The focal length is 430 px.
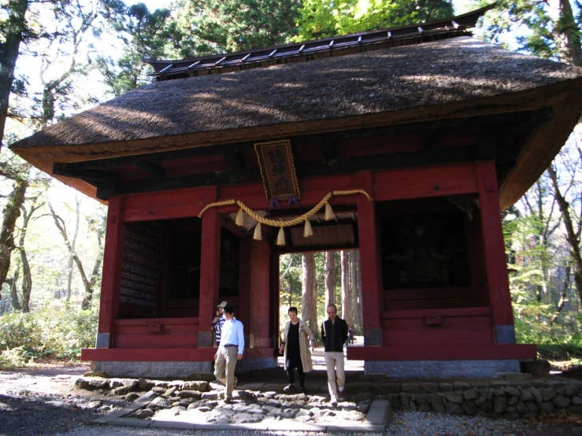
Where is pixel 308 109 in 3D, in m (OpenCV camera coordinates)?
(0.24, -1.47, 5.78)

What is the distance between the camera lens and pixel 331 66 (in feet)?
25.8

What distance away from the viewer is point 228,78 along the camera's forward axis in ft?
28.4

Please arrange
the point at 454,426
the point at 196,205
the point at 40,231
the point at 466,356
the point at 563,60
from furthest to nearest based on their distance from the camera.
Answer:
1. the point at 40,231
2. the point at 563,60
3. the point at 196,205
4. the point at 466,356
5. the point at 454,426

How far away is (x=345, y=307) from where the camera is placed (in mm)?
21469

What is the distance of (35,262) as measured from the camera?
27891 millimetres

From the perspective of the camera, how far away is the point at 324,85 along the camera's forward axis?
21.4 ft

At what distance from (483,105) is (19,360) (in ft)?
40.4

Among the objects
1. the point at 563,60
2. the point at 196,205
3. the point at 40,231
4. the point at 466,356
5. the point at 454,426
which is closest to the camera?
the point at 454,426

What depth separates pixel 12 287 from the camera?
68.4 feet

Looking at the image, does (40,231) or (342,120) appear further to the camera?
(40,231)

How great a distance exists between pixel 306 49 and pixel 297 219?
5366mm

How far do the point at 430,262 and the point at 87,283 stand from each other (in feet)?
58.6

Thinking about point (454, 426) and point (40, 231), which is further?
point (40, 231)

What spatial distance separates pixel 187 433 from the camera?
173 inches

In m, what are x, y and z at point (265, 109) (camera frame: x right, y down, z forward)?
(-0.36, -1.54, 6.06)

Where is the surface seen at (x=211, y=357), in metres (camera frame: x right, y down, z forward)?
(-1.16, 2.04, 6.21)

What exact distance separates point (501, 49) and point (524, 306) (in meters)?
9.71

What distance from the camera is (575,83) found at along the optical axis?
487 centimetres

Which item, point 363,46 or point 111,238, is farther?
point 363,46

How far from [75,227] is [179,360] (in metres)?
21.3

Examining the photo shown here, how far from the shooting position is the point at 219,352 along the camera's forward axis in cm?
562

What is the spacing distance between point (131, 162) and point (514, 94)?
548cm
